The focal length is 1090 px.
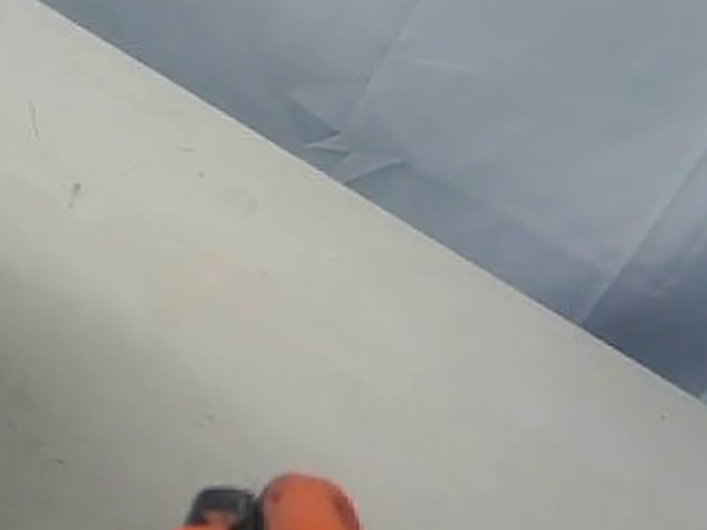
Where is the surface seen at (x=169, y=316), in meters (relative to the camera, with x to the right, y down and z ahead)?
(-0.082, 0.023, 0.484)

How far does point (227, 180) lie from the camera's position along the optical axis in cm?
61.9

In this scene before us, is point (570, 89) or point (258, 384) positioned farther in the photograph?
point (570, 89)

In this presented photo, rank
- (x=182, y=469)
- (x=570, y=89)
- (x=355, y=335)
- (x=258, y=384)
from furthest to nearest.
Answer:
(x=570, y=89), (x=355, y=335), (x=258, y=384), (x=182, y=469)

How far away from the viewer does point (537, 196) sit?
77.1 centimetres

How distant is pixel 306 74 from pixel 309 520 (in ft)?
2.16

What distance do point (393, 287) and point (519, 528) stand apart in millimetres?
172

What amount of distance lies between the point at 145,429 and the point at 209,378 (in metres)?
0.05

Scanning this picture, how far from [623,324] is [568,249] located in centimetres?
7.5

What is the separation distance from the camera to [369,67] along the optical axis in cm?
73.8

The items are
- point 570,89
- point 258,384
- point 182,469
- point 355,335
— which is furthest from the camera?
point 570,89

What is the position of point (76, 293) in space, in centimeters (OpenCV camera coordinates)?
(-11.8, 1.2, 45.7)

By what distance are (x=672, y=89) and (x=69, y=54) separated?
1.262 ft

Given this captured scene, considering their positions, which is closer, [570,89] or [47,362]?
[47,362]

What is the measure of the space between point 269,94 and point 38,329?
14.27 inches

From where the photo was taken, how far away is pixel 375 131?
75.8 cm

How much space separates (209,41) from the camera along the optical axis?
738 mm

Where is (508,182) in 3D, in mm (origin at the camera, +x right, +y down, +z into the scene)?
(107, -57, 768)

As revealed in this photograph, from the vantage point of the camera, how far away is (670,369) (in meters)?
0.83

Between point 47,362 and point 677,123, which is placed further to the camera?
point 677,123

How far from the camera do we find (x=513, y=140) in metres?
0.75

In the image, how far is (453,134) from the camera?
0.76 metres

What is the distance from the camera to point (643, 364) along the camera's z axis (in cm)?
82.7
